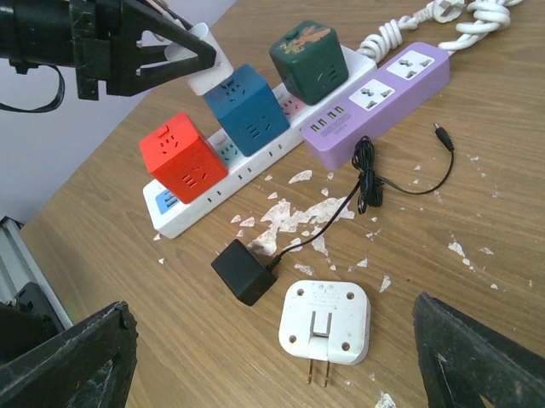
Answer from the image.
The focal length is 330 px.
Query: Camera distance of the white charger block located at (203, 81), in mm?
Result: About 291 mm from the camera.
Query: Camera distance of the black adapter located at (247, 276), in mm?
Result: About 280 mm from the camera.
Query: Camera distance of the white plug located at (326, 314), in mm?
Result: About 246 mm from the camera.
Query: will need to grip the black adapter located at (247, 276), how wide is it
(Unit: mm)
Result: Around 33 mm across.
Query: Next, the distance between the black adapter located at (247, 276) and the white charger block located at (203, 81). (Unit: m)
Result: Looks like 0.174 m.
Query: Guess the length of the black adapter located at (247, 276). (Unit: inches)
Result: around 2.1 in
